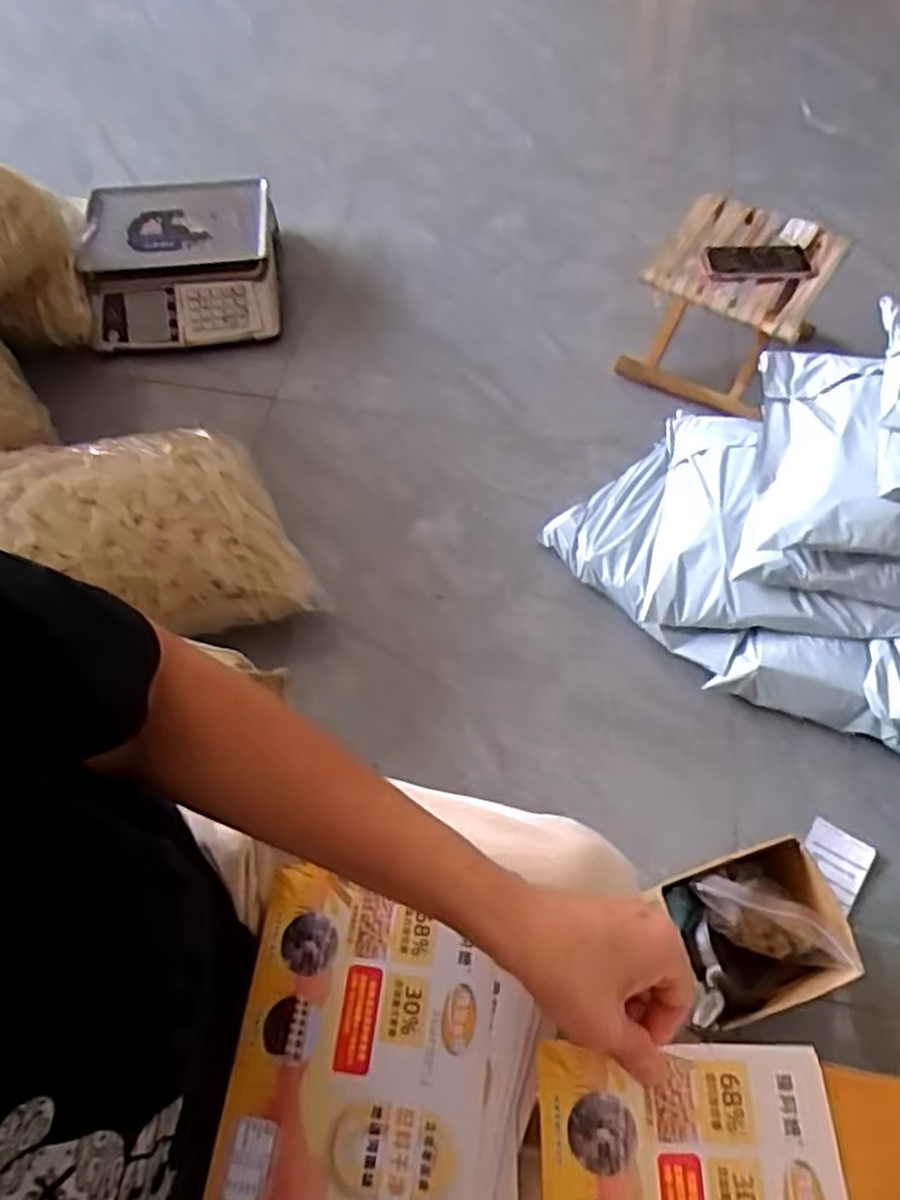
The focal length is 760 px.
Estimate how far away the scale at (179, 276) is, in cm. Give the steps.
Opposite edges: (77, 265), (279, 265)
Actual size ≈ 37.0 cm
Size in pixels = 279 - 77 = 202 px
Depth = focal length * actual size / size in pixels = 760 * 37.0 / 202 = 139.2 cm
